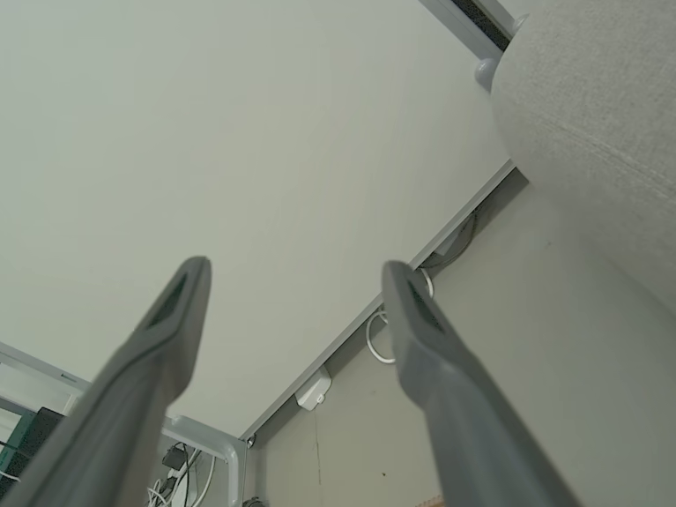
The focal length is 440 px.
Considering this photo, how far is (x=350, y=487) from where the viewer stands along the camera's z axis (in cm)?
77.5

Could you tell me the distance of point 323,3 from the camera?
0.617 meters

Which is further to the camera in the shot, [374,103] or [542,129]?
[374,103]

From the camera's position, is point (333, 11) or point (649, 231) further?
point (333, 11)

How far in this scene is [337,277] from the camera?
2.785 feet

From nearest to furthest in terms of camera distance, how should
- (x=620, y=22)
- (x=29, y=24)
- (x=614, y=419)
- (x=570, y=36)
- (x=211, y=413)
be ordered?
(x=620, y=22), (x=570, y=36), (x=614, y=419), (x=29, y=24), (x=211, y=413)

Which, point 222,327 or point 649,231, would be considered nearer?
point 649,231

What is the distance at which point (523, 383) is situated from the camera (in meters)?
0.625

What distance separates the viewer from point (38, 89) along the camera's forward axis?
606 millimetres

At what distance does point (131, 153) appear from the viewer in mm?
675

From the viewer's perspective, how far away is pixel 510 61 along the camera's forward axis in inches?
16.63

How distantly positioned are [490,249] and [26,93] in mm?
819

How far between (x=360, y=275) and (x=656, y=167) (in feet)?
2.073

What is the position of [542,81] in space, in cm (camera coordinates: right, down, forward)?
(16.4, -13.9, 35.7)

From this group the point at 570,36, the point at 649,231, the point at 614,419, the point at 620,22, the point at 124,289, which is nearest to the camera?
the point at 649,231

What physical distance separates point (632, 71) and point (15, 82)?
2.485 ft

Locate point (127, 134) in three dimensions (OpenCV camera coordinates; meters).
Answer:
(-0.340, -0.192, 0.659)

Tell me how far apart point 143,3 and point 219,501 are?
1.148 metres

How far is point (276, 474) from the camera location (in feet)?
3.199

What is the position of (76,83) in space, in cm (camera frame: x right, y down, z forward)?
(-39.8, -25.9, 61.1)

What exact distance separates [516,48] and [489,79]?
30.5cm

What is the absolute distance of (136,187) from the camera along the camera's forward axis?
0.702m

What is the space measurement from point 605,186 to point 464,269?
568 mm
